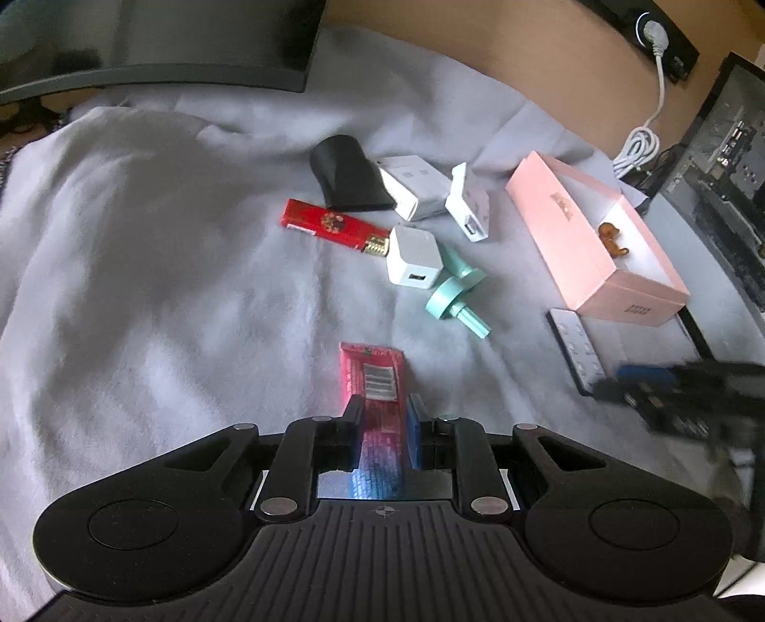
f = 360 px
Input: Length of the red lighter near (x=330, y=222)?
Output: Physically, the red lighter near (x=330, y=222) is about 8.1 centimeters in length.
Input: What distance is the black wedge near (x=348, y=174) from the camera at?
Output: Measured from the camera, the black wedge near (x=348, y=174) is 26.9 centimeters away.
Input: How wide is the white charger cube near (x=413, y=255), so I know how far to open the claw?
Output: Edge to edge, the white charger cube near (x=413, y=255) spans 4.0 centimeters.
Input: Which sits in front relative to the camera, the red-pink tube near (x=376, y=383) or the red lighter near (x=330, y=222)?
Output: The red-pink tube near (x=376, y=383) and the red lighter near (x=330, y=222) differ in depth, and the closer of them is the red-pink tube.
